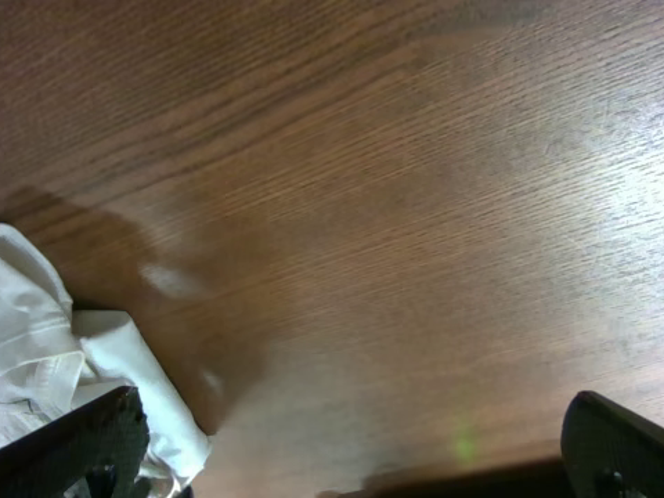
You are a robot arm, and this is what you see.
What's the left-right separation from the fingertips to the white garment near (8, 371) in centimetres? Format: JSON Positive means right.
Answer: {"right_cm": -19.8}
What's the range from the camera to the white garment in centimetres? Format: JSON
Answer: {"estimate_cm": 25.3}
